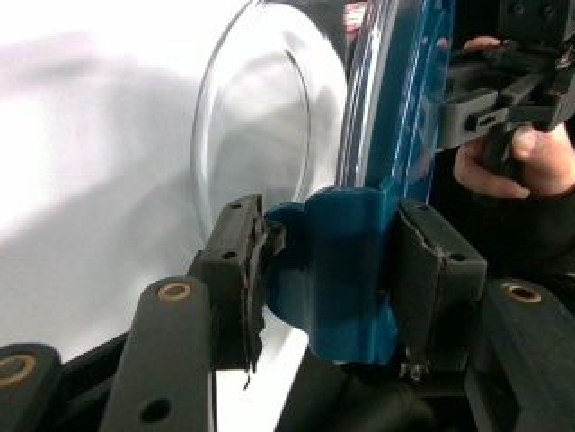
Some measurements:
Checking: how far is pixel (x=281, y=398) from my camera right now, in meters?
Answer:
approximately 0.181 m
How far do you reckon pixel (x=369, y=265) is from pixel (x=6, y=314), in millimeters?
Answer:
approximately 105 mm
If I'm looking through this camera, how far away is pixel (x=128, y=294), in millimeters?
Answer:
approximately 143 mm
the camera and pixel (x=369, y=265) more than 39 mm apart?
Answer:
yep
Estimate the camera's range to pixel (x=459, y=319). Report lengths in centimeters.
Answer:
approximately 7.0 cm
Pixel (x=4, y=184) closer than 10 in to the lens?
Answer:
yep
